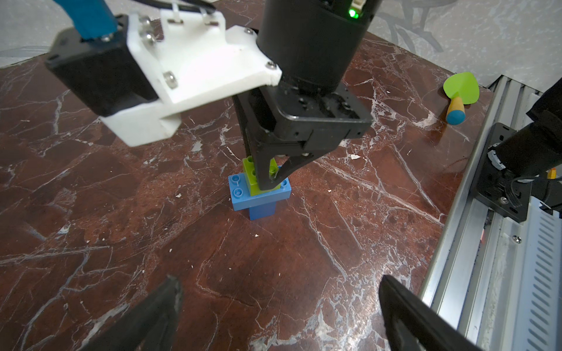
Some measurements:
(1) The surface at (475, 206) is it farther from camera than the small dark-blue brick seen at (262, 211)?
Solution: yes
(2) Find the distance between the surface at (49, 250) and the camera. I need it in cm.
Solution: 21.3 centimeters
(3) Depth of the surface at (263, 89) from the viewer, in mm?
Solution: 102 millimeters
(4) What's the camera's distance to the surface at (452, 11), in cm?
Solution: 48.8 centimeters
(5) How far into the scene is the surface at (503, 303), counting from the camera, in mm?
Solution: 225 millimeters
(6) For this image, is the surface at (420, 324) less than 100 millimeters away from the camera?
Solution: yes
